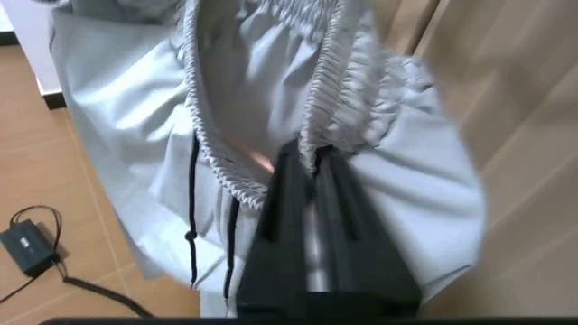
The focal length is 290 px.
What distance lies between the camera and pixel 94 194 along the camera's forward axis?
1.213 meters

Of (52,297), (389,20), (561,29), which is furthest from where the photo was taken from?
(52,297)

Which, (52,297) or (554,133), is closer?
(554,133)

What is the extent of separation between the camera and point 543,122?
55.8 centimetres

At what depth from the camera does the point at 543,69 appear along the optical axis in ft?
1.711

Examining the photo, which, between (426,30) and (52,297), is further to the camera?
(52,297)

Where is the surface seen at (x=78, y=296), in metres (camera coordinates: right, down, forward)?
(-0.700, 0.434, 0.959)

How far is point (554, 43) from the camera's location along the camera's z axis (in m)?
0.495

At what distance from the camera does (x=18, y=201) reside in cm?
115.2

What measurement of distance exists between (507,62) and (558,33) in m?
0.078

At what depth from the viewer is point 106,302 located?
3.136 ft

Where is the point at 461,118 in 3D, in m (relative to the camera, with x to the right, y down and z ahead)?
(0.381, -0.103, 0.649)

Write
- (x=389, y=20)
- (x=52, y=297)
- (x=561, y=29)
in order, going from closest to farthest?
(x=561, y=29) < (x=389, y=20) < (x=52, y=297)

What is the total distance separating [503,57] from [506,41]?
0.096 ft

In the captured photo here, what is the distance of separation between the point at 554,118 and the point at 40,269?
4.932ft

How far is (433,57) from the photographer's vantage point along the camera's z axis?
0.622 m

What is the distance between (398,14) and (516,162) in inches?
16.06

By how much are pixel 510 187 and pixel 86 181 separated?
1.492 meters

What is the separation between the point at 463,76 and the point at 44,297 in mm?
1358

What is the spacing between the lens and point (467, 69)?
1.958 ft

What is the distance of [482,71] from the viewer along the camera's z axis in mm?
583

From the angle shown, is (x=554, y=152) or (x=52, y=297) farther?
(x=52, y=297)

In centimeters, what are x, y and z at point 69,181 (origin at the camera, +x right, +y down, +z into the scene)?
(-94.0, 7.2, 124.0)
